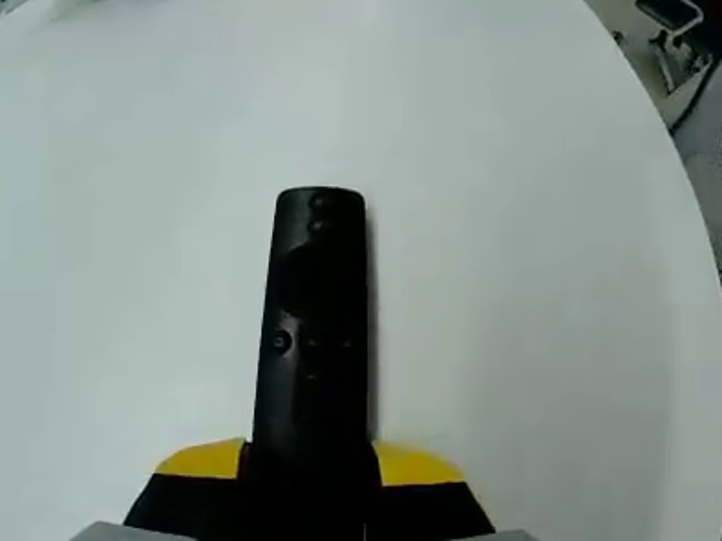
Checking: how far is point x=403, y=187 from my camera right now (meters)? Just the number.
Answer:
0.178
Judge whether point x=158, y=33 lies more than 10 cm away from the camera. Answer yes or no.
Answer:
Yes
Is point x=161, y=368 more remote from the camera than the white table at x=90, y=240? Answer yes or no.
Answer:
No
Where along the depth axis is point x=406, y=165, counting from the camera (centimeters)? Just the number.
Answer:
18.3
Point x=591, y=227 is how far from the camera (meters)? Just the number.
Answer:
0.168
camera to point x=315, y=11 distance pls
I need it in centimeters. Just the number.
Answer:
25.4
